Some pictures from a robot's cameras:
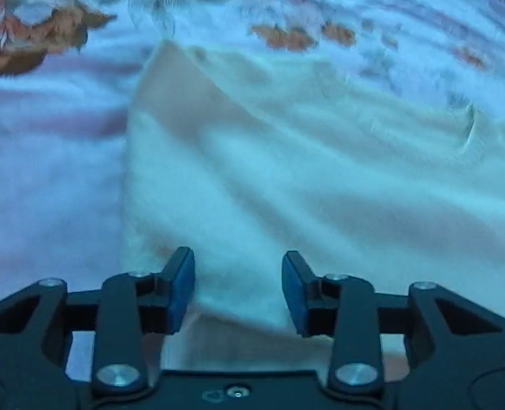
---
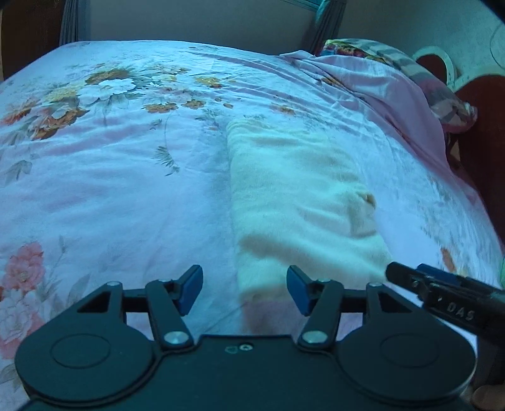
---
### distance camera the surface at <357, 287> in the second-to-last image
I'd estimate 10.0 cm.

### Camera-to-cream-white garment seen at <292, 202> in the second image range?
24.8 cm.

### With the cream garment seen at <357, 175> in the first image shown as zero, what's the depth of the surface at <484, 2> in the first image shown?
The surface at <484, 2> in the first image shown sits 39.6 cm further back.

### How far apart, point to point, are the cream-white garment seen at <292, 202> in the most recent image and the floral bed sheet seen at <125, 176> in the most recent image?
19.1 cm

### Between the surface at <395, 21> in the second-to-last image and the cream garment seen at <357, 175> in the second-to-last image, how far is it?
That's roughly 29.1 cm.

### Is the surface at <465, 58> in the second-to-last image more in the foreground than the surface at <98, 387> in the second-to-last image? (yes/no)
no

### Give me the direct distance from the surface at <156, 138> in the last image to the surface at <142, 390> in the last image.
About 32.2 cm, straight-line.

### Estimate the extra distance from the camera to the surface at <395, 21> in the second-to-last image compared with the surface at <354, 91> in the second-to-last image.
Around 12.9 cm, I think.

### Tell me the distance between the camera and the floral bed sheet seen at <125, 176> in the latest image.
It's 24.2 cm away.

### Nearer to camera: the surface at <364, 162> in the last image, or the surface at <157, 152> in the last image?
The nearer one is the surface at <157, 152> in the last image.

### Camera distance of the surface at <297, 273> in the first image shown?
Looks like 12.3 cm.

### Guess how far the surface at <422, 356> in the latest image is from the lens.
Roughly 4.2 cm.

